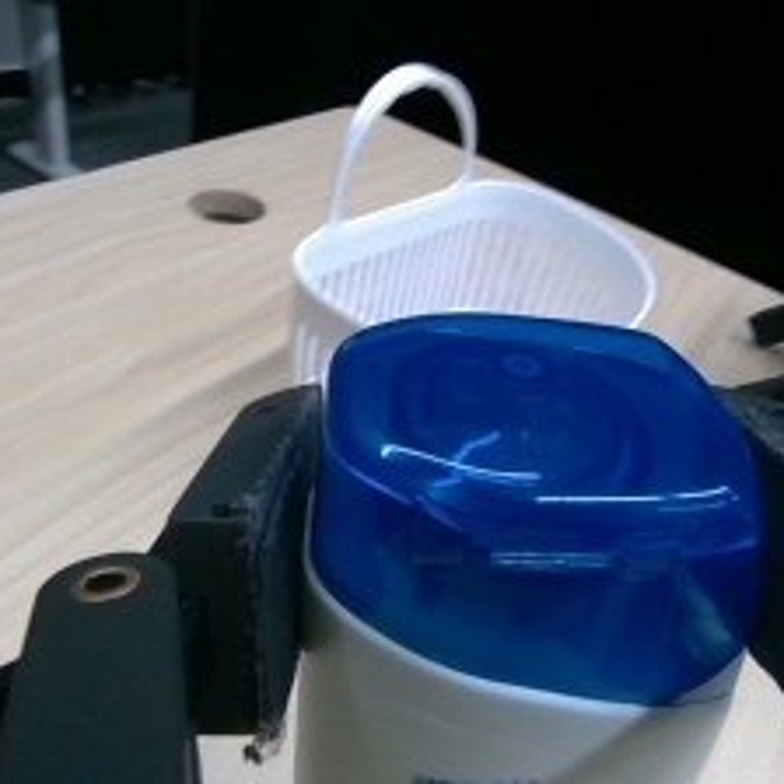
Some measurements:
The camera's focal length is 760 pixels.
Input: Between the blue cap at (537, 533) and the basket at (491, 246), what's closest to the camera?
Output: That would be the blue cap.
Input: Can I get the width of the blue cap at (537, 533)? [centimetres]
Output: 4.6 centimetres
